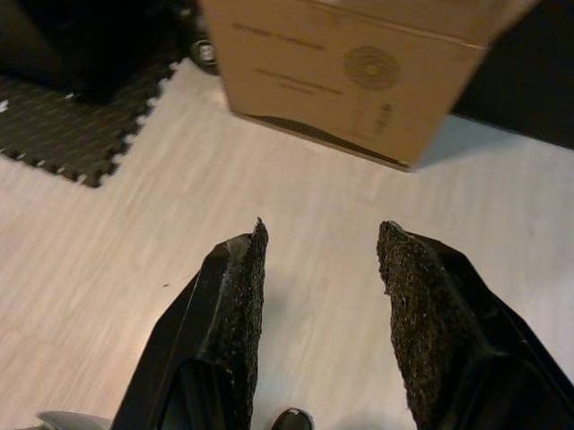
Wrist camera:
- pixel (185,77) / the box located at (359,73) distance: 46.9 cm.
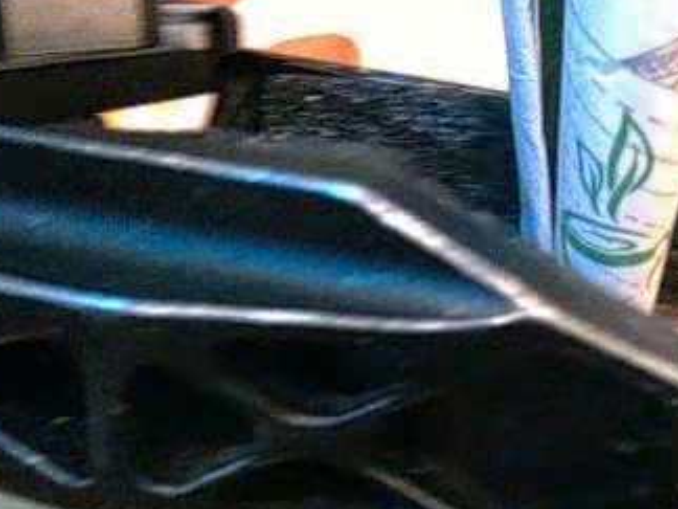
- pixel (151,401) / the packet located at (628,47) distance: 4.0 cm.
